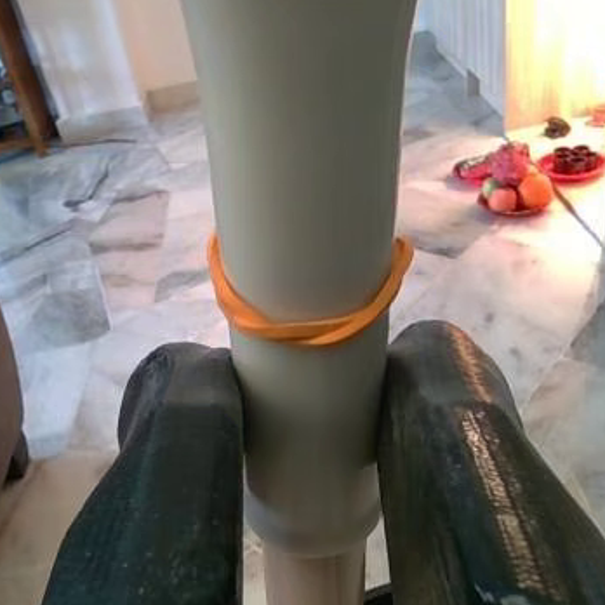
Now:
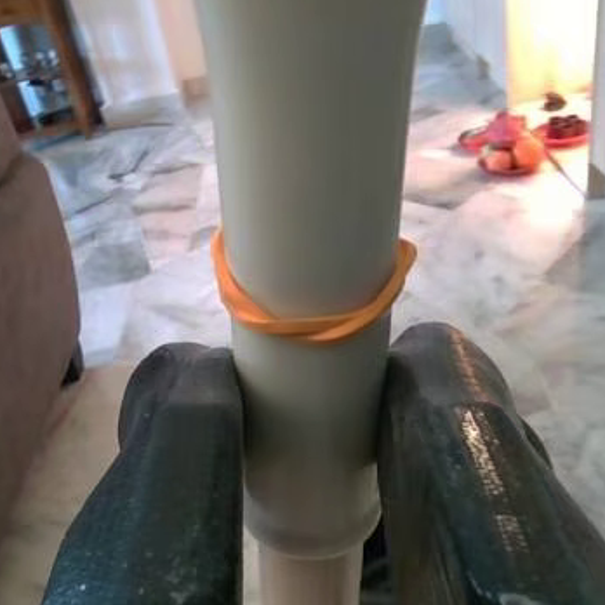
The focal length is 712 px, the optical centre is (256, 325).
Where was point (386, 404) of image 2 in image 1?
on the gripper
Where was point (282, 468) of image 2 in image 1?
on the gripper
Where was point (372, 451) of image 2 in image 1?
on the gripper
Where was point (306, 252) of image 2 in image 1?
moved
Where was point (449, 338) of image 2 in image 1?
on the gripper
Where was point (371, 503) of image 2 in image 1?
on the gripper
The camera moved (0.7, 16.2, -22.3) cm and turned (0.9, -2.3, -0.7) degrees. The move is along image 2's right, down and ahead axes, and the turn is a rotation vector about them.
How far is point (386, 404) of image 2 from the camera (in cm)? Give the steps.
Same point in image 1: it moves with the camera, so can't triangulate
Depth by eye ≈ 9.0 cm
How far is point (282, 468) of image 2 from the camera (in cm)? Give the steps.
Same point in image 1: it moves with the camera, so can't triangulate
Depth by eye ≈ 9.6 cm
